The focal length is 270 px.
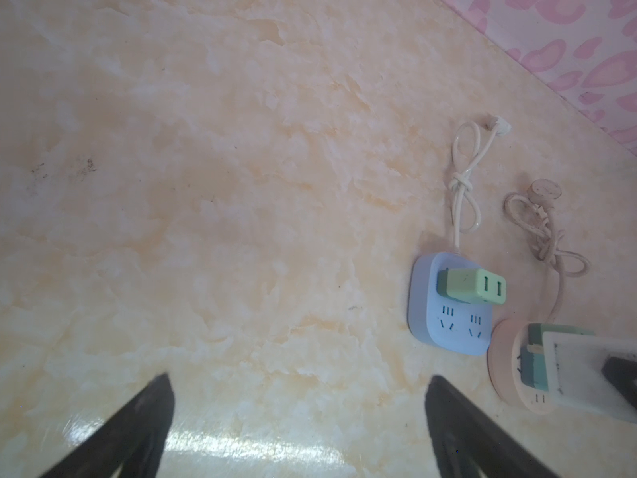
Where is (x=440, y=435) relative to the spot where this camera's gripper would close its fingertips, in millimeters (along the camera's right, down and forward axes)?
(47, 8, -5)

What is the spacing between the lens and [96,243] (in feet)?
0.643

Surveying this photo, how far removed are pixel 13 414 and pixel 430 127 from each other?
0.492 meters

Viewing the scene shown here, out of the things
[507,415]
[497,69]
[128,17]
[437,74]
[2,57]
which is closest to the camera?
[2,57]

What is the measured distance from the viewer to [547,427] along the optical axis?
1.269 ft

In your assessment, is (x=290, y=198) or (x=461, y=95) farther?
(x=461, y=95)

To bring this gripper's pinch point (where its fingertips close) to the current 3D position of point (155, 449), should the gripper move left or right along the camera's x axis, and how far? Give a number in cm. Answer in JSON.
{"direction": "left", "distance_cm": 4.2}

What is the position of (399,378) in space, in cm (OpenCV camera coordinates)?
(8.6, 14.1, 29.7)

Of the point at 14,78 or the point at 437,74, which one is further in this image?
the point at 437,74

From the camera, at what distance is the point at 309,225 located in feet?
0.914

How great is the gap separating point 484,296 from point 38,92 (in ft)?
1.357

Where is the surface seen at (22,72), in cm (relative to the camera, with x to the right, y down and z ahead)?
(-23.4, -12.4, 19.2)

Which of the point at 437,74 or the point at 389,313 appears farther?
the point at 437,74

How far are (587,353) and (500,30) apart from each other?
517 millimetres

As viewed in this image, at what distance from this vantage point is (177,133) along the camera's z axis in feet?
0.774

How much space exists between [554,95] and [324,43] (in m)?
0.489

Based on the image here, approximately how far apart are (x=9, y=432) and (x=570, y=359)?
41.9 centimetres

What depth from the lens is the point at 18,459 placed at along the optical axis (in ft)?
0.524

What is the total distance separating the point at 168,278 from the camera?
0.215 m

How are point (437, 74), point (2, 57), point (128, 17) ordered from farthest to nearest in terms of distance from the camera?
point (437, 74)
point (128, 17)
point (2, 57)

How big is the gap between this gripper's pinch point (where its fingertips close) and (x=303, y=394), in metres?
0.177

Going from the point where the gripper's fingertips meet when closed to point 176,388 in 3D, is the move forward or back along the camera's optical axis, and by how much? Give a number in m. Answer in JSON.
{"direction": "forward", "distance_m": 0.112}

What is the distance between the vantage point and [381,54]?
36.5 cm

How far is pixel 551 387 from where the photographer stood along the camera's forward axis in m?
0.244

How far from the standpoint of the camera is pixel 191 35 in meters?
0.256

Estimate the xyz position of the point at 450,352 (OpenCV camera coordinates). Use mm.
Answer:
(156, 127, 334)

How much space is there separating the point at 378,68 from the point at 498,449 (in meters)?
0.389
